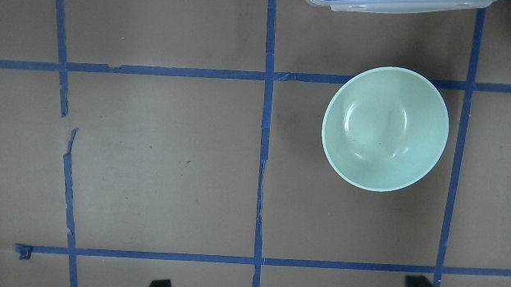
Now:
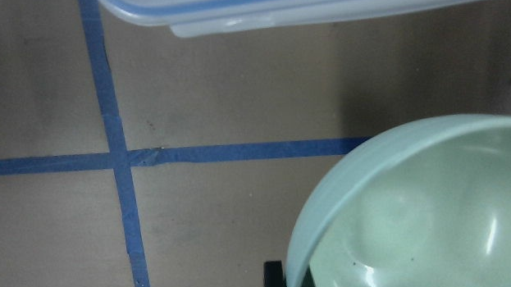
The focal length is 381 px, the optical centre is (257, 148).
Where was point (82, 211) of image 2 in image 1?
[244, 101]
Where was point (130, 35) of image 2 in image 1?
[287, 17]
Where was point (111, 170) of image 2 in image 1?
[264, 81]
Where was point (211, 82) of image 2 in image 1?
[320, 42]
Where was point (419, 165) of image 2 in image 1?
[413, 75]
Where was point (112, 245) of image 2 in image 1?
[255, 122]
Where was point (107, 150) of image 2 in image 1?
[264, 70]
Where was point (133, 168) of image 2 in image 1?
[274, 81]
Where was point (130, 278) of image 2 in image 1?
[259, 143]
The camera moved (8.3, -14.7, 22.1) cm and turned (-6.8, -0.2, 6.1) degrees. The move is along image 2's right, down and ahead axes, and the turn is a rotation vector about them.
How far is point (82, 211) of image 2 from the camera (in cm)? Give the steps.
Match in image 1: (244, 101)
Lens distortion: small
With the camera's turn undone = (244, 101) rotated by (6.8, 0.2, -6.1) degrees = (238, 56)
Shift in x = 238 − 82 = 156 px
Pixels from centre = 238 − 257 = -19 px
Depth = (focal length × move right − pixels from centre × move ahead) / shift = (381 × 8.3 − (-19) × 22.1) / 156 = (3162.3 − (-419.9)) / 156 = 3582.2 / 156 = 23.0 cm
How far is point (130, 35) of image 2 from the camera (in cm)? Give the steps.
Match in image 1: (287, 17)
Lens distortion: small
With the camera's turn undone = (287, 17) rotated by (6.8, 0.2, -6.1) degrees = (273, -39)
Shift in x = 273 − 130 = 143 px
Pixels from centre = 273 − 257 = 16 px
Depth = (focal length × move right − pixels from centre × move ahead) / shift = (381 × 8.3 − 16 × 22.1) / 143 = (3162.3 − 353.6) / 143 = 2808.7 / 143 = 19.6 cm
